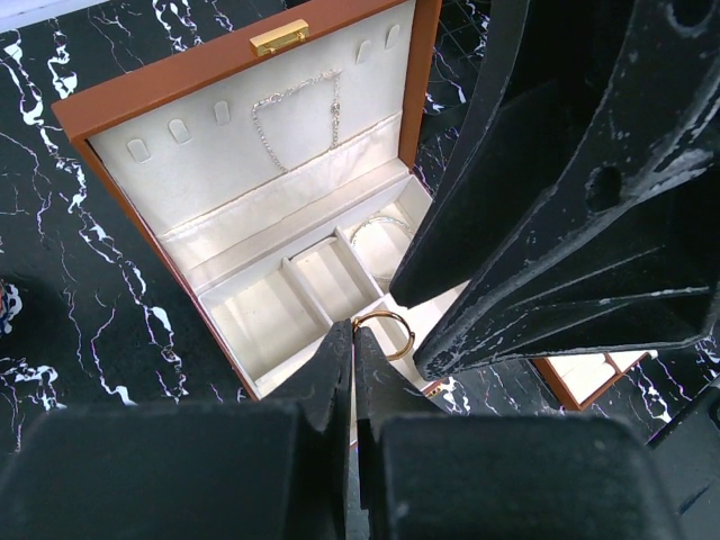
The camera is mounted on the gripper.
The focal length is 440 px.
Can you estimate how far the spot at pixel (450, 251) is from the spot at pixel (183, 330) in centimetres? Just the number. 32.1
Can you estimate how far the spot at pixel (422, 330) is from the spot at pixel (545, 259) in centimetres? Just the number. 33.7
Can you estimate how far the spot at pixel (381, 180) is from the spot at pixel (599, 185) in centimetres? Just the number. 32.6
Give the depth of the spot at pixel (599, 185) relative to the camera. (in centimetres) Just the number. 8.6
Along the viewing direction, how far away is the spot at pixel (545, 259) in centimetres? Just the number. 10.0
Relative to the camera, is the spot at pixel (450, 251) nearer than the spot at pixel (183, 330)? yep
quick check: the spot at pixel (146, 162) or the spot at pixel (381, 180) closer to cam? spot at pixel (146, 162)
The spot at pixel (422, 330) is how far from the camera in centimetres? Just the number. 43.2
